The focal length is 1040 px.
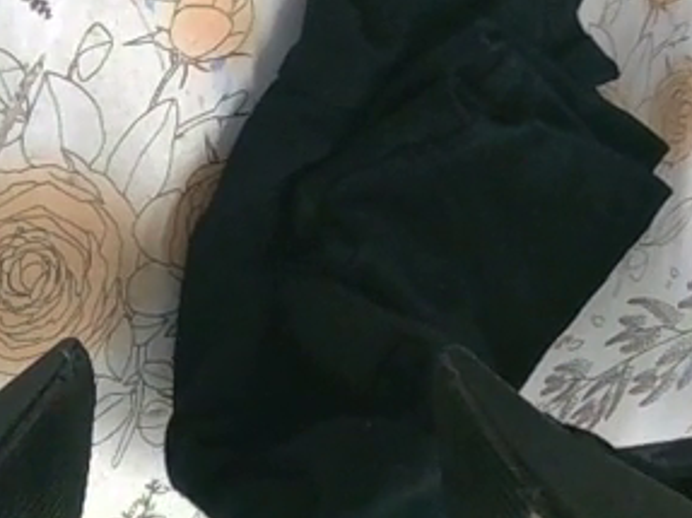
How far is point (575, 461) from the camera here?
0.339 feet

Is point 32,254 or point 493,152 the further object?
point 493,152

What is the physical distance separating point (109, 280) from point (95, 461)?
0.116 ft

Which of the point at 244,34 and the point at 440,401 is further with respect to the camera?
the point at 244,34

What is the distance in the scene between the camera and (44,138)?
174mm

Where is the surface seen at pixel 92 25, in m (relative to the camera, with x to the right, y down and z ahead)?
(-0.044, -0.040, 0.174)

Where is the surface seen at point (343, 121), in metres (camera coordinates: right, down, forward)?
(-0.001, -0.027, 0.202)

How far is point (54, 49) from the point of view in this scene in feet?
0.562

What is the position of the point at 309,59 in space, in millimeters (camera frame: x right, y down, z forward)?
(-7, -38, 197)

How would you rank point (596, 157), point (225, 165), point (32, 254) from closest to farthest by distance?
point (32, 254) → point (225, 165) → point (596, 157)

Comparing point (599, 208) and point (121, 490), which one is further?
point (599, 208)

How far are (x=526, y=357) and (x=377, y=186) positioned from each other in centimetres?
5.9

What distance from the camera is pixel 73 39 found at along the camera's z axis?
0.173m

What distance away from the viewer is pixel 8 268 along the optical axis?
0.575 feet

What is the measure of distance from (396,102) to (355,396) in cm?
6.0

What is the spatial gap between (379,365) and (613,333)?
125 mm

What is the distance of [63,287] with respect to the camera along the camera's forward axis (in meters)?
0.183

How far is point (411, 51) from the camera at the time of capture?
0.209 metres

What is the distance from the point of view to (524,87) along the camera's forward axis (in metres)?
0.220

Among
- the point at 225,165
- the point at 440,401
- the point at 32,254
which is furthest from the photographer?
the point at 225,165

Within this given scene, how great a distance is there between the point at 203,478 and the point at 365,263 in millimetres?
50

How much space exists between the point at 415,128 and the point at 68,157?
2.69 inches

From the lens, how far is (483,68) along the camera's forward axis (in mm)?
213
